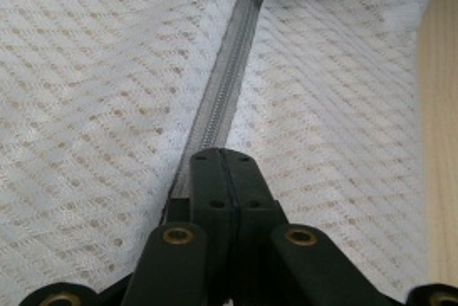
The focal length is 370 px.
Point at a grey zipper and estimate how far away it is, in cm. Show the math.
Pixel: (208, 131)
Endpoints: (207, 86), (237, 97)
Span in the image = sqrt((237 - 207)^2 + (97 - 86)^2) = 32 px
Real span ≈ 1.1 cm
Distance from the camera = focal length * real span / span in the image = 370 * 1.1 / 32 = 12.7 cm
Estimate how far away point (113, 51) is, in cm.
13.1
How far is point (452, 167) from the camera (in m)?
0.134
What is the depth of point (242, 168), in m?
0.092
